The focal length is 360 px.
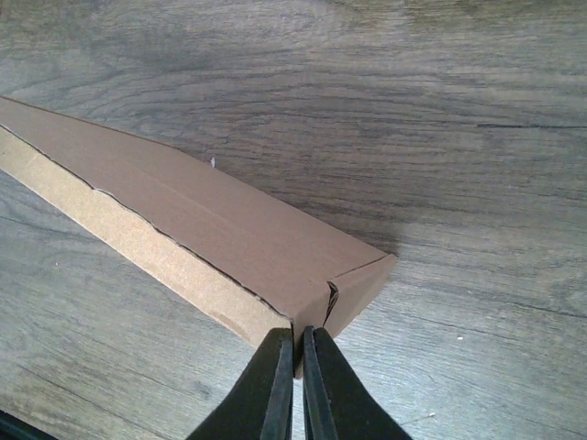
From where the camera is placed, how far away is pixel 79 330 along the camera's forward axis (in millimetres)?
321

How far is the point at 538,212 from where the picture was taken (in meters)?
0.202

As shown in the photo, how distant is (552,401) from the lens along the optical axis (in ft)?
0.633

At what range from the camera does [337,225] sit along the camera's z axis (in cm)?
24.4

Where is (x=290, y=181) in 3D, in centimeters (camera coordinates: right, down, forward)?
(-0.1, -2.8, 25.9)

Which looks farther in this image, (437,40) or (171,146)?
(171,146)

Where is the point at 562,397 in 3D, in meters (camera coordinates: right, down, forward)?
(0.146, 0.096, 0.191)

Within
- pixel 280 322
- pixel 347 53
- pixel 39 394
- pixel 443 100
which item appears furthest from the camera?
pixel 39 394

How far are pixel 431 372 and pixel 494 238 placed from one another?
0.292 feet

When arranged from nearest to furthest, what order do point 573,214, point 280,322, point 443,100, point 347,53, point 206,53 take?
point 280,322
point 573,214
point 443,100
point 347,53
point 206,53

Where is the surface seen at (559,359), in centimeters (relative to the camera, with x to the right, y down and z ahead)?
(14.6, 7.6, 19.3)

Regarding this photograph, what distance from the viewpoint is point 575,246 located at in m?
0.195

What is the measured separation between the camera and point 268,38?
0.904 ft

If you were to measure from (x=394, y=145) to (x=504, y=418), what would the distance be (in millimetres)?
173

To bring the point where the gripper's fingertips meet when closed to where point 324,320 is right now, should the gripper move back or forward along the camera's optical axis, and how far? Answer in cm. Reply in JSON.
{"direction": "forward", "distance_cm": 2.5}

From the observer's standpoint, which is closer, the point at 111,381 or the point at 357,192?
the point at 357,192

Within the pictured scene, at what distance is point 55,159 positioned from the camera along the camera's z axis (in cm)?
14.5

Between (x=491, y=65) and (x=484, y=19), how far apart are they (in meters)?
0.030

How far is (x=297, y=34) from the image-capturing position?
0.267 m

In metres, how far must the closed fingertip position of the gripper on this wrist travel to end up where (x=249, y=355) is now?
0.179

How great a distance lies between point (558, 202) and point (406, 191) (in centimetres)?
8.2

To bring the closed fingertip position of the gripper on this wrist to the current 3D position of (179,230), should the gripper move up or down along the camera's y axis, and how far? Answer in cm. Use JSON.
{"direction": "up", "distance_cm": 3.1}

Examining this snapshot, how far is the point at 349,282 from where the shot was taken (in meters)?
0.139

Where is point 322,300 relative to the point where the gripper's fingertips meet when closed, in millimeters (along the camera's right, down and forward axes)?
(8, -9, 19)

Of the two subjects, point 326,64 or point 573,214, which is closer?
point 573,214

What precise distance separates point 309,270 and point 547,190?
0.159m

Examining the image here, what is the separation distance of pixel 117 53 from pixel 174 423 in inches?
12.92
